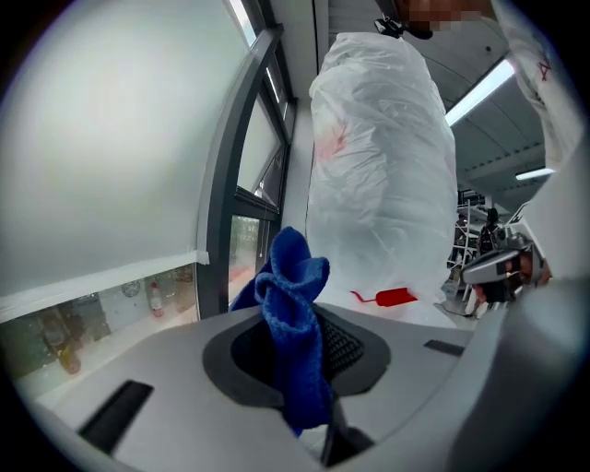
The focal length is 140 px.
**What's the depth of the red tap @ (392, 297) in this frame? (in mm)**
151

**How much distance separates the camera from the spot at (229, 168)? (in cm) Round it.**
49

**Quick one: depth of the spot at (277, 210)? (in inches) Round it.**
53

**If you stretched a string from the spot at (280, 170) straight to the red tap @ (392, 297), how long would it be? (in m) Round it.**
1.45

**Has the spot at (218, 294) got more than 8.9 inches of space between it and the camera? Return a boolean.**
true

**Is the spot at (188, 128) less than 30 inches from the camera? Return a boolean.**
true

